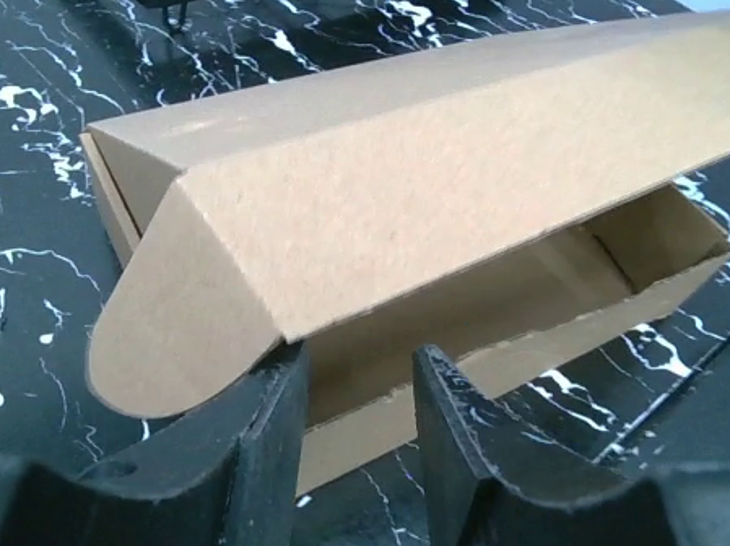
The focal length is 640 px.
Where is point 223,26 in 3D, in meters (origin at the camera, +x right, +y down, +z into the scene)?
(-0.107, -0.187, 0.481)

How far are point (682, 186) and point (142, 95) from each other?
0.366 meters

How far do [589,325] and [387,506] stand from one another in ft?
0.393

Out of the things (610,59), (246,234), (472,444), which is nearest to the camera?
(472,444)

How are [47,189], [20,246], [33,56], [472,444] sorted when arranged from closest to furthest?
[472,444] < [20,246] < [47,189] < [33,56]

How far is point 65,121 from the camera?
390 mm

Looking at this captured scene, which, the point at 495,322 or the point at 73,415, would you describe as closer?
the point at 73,415

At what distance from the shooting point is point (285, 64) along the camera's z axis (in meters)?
0.459

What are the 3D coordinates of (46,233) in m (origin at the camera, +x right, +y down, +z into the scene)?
(-0.167, -0.021, 0.331)

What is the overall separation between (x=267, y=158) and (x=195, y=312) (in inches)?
1.60

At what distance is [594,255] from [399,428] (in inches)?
7.07

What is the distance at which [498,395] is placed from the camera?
299 millimetres

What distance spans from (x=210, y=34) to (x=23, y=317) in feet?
0.881

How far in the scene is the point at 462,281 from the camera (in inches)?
13.59

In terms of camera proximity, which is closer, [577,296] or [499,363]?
[499,363]

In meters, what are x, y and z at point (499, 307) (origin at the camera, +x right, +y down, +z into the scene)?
(0.072, 0.019, 0.337)

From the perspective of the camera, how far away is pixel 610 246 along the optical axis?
1.209 ft

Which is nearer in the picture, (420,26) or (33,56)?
(33,56)

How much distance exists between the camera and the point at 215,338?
0.435ft

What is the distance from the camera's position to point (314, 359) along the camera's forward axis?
0.989 ft

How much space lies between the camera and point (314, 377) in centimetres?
29.4

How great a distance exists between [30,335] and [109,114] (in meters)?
0.167

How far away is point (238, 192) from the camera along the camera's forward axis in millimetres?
144
